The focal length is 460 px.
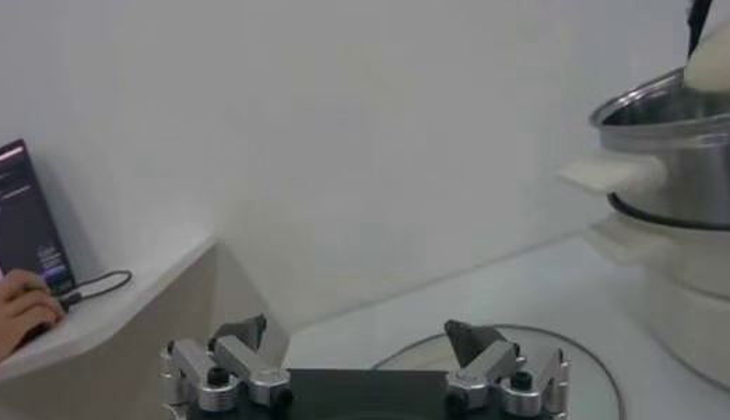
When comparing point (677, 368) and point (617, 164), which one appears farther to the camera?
point (677, 368)

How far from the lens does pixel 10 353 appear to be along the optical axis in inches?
17.91

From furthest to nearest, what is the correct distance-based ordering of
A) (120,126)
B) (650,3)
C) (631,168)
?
1. (120,126)
2. (650,3)
3. (631,168)

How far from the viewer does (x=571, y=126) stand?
697mm

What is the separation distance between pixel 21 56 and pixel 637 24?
92.7 cm

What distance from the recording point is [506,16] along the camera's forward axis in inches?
26.24

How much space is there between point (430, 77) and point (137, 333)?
665 millimetres

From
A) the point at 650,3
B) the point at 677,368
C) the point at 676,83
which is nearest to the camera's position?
the point at 677,368

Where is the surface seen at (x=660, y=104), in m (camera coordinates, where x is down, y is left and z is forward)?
(-0.100, -0.282, 0.457)

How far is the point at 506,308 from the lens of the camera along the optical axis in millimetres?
605

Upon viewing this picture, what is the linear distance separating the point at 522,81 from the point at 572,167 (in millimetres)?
333

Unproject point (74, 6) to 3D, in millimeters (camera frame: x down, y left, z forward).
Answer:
(-313, 448, 685)

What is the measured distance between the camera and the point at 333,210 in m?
0.741

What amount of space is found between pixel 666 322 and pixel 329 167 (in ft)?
1.570

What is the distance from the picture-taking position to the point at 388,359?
593mm

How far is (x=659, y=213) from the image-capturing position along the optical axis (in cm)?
34.5

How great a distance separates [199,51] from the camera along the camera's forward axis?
69.3 cm

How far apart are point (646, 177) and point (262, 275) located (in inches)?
23.27

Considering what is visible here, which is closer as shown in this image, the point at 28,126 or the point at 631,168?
the point at 631,168

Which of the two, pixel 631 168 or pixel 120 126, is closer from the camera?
pixel 631 168

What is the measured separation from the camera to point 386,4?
26.34 inches

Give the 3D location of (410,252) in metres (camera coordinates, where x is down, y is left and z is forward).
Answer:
(0.069, -0.072, 0.750)

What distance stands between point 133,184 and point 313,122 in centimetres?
32.2
